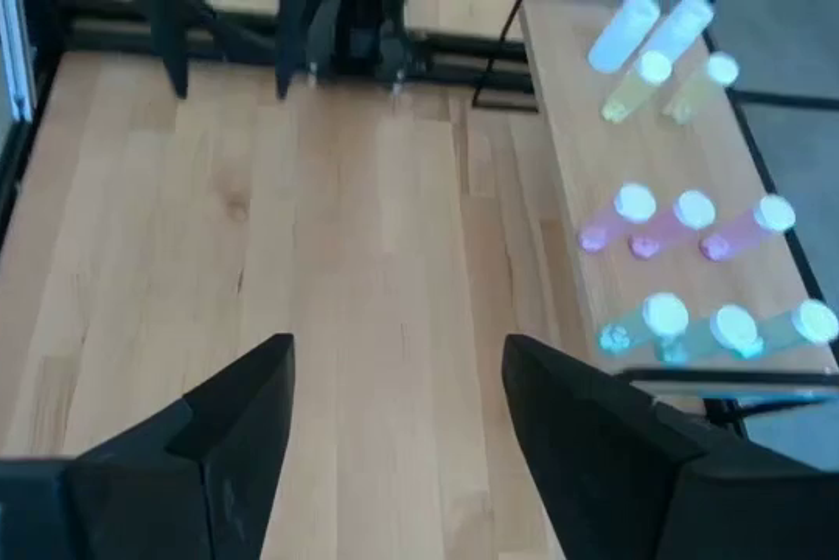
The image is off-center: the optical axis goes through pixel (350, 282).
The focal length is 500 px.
What move, in centimeters along the camera axes (x right, y down, z forward), would bring the gripper's fingertips exactly to the pink bottle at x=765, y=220?
=> (29.1, -5.9, 25.1)
